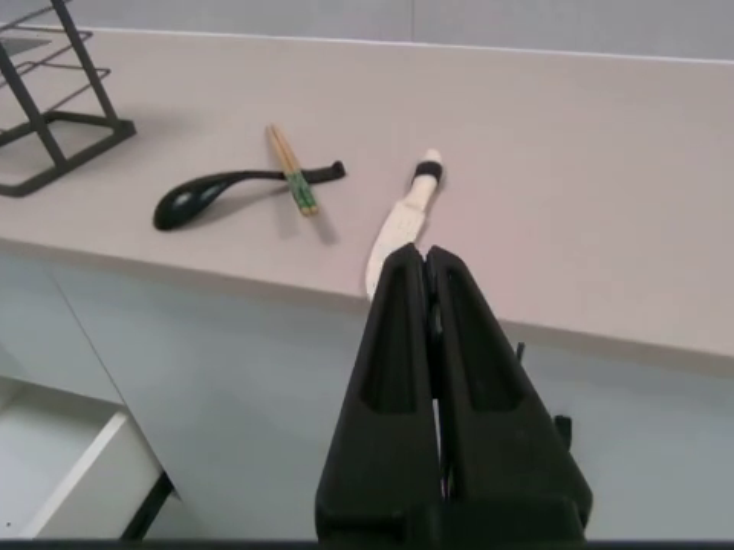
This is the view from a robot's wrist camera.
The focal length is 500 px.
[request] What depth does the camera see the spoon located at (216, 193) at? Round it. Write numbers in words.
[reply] thirty-nine centimetres
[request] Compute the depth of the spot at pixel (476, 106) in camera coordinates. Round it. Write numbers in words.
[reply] fifty-six centimetres
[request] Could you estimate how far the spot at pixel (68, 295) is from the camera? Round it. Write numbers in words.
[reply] forty-two centimetres
